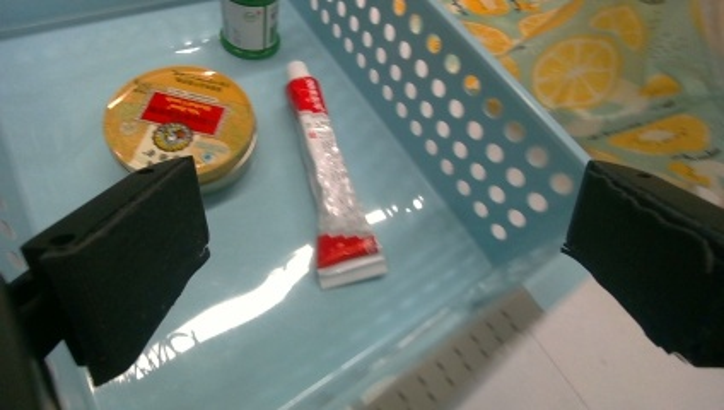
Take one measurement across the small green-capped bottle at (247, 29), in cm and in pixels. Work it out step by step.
Physical size ≈ 3.5 cm
Edges: (221, 29), (277, 29)
Size in pixels = 277 − 221 = 56 px
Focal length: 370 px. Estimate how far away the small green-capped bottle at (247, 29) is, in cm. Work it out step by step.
Distance from the camera = focal length × physical size ÷ size in pixels = 370 × 3.5 ÷ 56 = 23.1 cm
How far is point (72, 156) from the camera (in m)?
0.189
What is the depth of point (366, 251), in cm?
18.3
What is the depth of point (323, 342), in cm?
17.1
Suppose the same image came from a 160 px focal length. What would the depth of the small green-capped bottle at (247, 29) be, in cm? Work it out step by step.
Distance from the camera = focal length × physical size ÷ size in pixels = 160 × 3.5 ÷ 56 = 10.0 cm
